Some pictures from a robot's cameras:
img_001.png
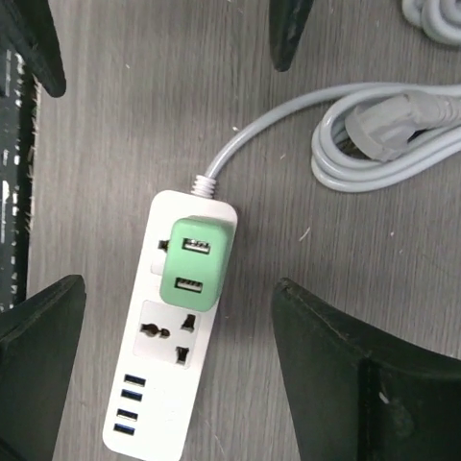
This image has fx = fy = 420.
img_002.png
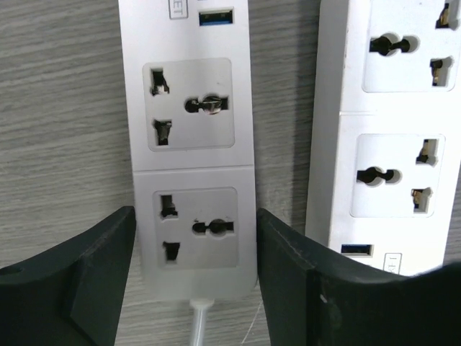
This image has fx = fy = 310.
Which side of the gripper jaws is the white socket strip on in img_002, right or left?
Right.
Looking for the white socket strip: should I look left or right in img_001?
Left.
